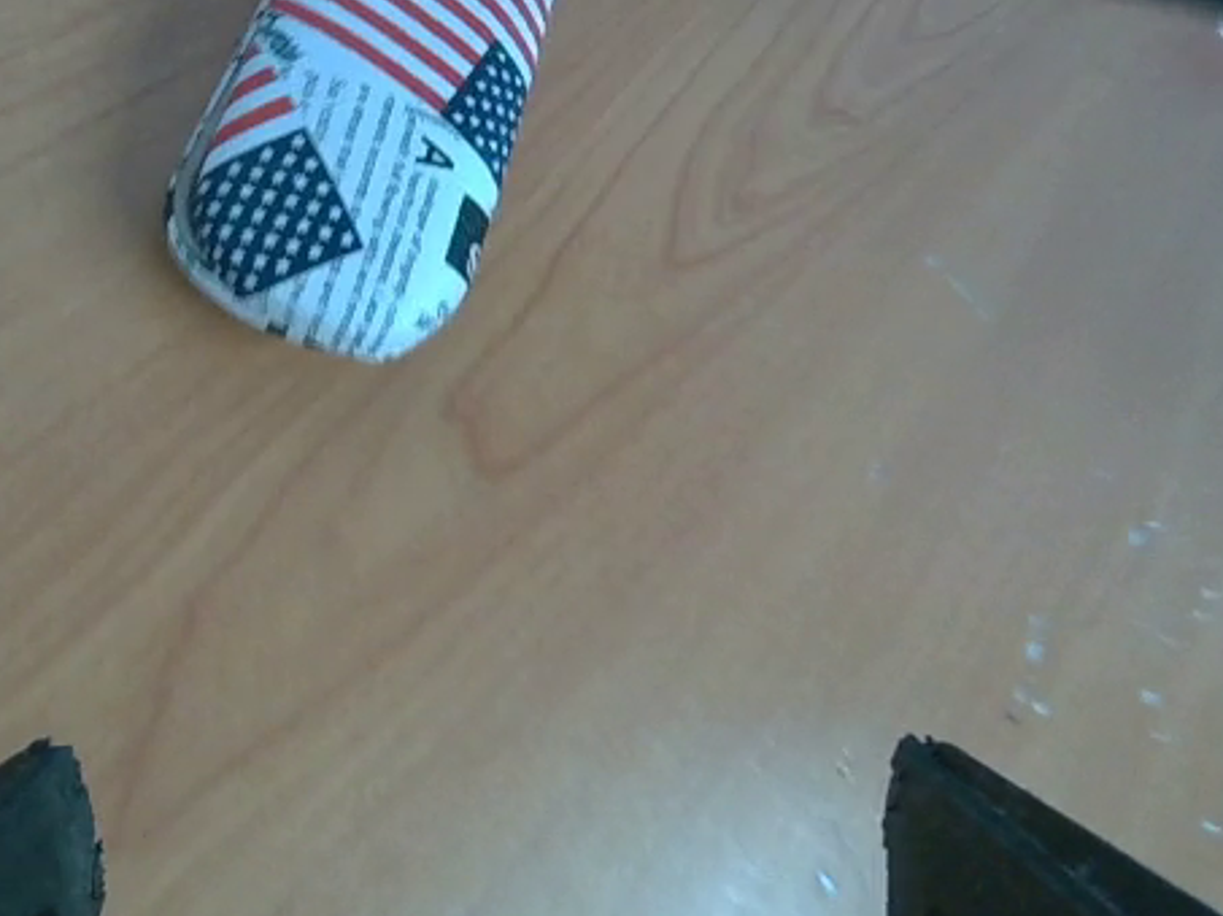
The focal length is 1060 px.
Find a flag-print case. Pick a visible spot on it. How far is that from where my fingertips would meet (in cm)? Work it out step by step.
Where the fingertips would meet: pixel (486, 812), depth: about 9.5 cm
Flag-print case: pixel (333, 190), depth: about 20.4 cm
Forward = object depth - fingertip depth = 20.4 - 9.5 = 10.9 cm
Right of the fingertips: about -2.8 cm
Down from the fingertips: about -8.0 cm
Total distance = sqrt(forward^2 + right^2 + down^2) = sqrt(10.9^2 + (-2.8)^2 + (-8.0)^2) = 13.8 cm
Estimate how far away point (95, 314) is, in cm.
20.9
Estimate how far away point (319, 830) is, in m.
0.202
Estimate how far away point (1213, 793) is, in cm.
35.0
